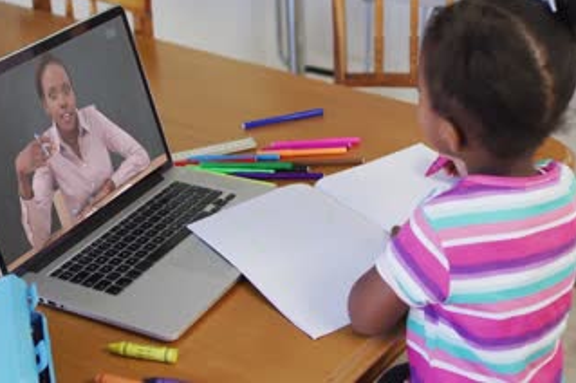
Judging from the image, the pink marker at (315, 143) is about 13 cm long.
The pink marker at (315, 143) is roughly 1 cm across.
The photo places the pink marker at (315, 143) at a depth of 207 cm.
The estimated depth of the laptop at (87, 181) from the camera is 184 cm.
